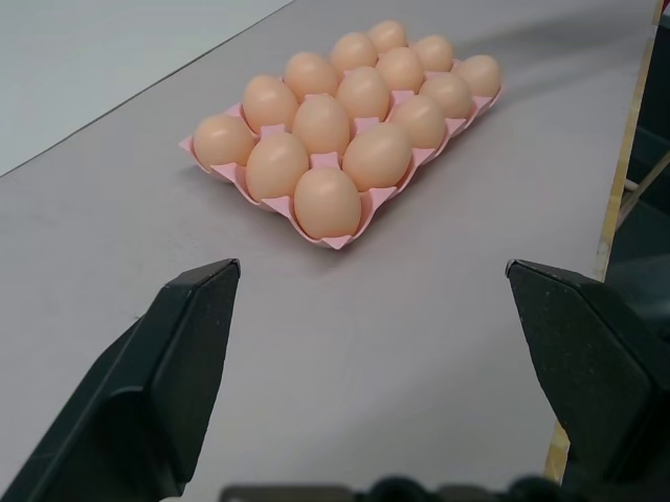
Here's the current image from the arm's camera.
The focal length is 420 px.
Q: Judge whether the spot at <24, 207> lies more than 20 inches away from the camera. Write 1 for yes and 0 for no.
A: 0
Q: Of the spot at <295, 194> and the spot at <648, 465>, which lies nearer to the camera?
A: The spot at <648, 465>, it seems.
Q: Determine the distance from the spot at <538, 370> to the spot at <648, 465>. (Unit: inches) Roughly is fine.
A: Best guess: 1 inch.
